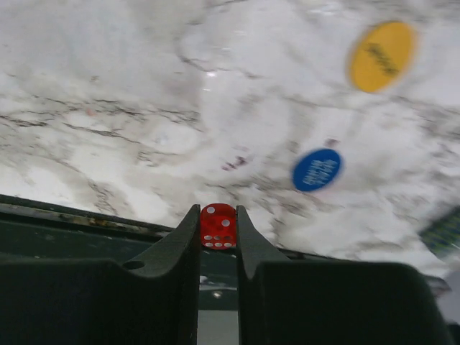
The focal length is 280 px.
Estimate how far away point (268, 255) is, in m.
0.08
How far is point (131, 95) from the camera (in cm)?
17.8
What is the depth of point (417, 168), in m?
0.29
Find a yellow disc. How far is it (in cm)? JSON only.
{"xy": [381, 57], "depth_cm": 19.6}
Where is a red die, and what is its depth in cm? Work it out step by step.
Pixel: (217, 226)
Opposite edges: (218, 203), (218, 249)
Span in pixels = 249 - 203 = 46 px
True span ≈ 2.3 cm
Depth = focal length * true span / span in pixels = 280 * 2.3 / 46 = 14.0 cm
